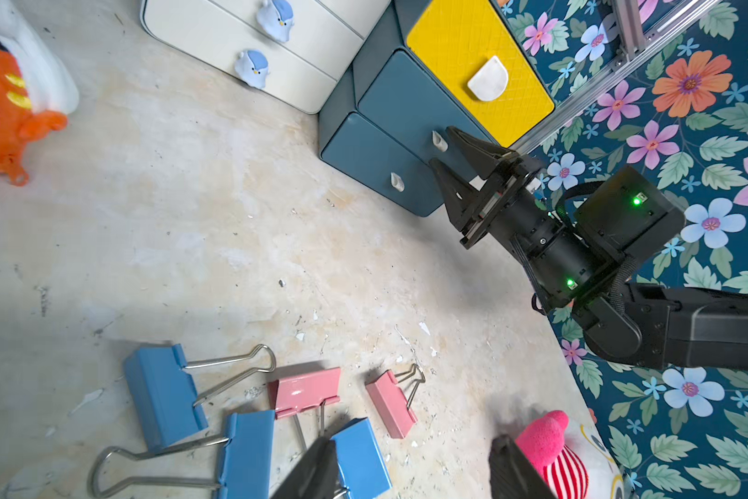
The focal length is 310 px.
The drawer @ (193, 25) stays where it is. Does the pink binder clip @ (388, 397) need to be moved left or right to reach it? left
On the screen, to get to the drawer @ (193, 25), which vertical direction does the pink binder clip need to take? up
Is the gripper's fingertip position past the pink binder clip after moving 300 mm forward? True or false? True.
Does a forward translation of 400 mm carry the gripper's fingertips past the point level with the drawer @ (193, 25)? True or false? True.
